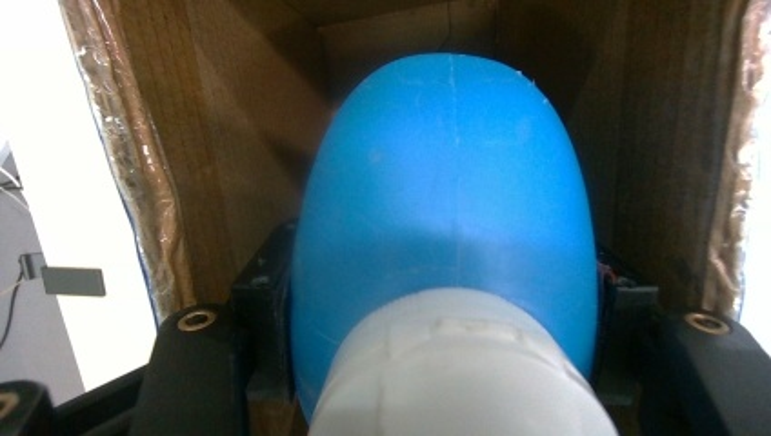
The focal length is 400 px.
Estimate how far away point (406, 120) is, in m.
0.07
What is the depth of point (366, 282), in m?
0.07
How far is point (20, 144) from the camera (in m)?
0.26
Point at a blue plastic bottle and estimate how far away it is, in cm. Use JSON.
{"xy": [446, 204], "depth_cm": 6.9}
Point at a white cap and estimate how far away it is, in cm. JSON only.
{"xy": [451, 367], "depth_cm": 5.1}
